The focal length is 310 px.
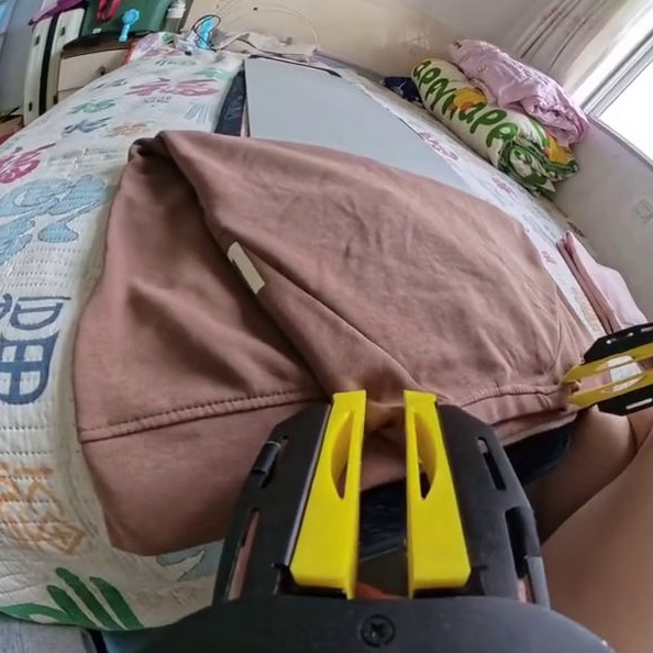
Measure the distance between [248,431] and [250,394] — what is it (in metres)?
0.023

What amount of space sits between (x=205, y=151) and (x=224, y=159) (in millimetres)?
32

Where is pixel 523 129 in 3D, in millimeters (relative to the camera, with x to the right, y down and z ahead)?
(900, -1051, 1192)

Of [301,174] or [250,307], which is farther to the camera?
[301,174]

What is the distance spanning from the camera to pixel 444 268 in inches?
11.81

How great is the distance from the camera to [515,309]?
1.029ft

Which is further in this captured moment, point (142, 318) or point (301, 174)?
point (301, 174)

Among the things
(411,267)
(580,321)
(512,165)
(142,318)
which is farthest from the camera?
(512,165)

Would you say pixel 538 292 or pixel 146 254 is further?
pixel 538 292

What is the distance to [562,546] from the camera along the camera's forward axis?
210 mm

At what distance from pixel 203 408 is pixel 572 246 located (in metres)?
1.054

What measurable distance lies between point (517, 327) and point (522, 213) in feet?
2.609

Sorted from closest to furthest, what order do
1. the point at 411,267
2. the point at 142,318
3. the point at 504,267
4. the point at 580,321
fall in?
the point at 142,318 → the point at 411,267 → the point at 504,267 → the point at 580,321

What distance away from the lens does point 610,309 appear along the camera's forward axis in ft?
1.902

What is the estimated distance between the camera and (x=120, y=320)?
196 millimetres

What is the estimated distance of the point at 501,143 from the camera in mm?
1253

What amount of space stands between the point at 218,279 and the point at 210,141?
224mm

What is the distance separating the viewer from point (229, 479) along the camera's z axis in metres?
0.160

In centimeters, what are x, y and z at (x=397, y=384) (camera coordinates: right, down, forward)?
(4.9, 4.0, 21.0)

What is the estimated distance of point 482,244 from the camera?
0.379m

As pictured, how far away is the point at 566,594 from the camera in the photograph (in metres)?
0.151

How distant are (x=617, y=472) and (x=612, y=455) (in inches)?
1.02

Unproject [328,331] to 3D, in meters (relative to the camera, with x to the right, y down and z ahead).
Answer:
(0.001, 0.003, 0.215)
